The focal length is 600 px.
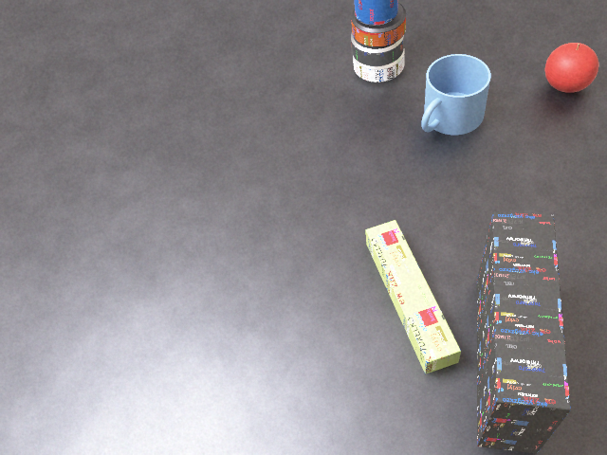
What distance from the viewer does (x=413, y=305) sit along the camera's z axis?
2.381ft

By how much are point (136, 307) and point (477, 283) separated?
45.0 centimetres

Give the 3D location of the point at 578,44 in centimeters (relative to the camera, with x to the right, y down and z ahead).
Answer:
(40.1, -26.8, 88.2)

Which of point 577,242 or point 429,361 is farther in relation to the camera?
point 577,242

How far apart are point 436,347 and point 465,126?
1.206 feet

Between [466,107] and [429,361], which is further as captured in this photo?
[466,107]

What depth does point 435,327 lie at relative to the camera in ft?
2.32

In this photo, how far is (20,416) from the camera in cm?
74.7

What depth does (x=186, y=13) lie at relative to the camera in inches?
46.15

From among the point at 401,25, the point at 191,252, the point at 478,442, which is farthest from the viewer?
the point at 401,25

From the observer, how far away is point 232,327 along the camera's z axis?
2.558ft

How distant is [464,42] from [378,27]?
0.642ft

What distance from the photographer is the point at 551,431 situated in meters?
0.58

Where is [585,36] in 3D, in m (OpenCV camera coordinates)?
(0.468, -0.317, 1.002)

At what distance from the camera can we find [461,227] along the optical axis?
2.700ft

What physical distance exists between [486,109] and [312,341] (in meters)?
0.46

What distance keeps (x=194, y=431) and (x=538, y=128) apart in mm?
647

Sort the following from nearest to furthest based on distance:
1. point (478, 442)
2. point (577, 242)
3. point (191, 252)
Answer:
1. point (478, 442)
2. point (577, 242)
3. point (191, 252)

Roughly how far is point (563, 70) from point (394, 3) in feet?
0.89

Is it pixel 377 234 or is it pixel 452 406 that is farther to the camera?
pixel 377 234

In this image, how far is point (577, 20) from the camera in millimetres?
1026

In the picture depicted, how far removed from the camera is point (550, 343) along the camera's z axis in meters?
0.56

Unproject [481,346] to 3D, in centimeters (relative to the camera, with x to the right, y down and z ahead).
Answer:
(20.1, 13.4, 68.0)
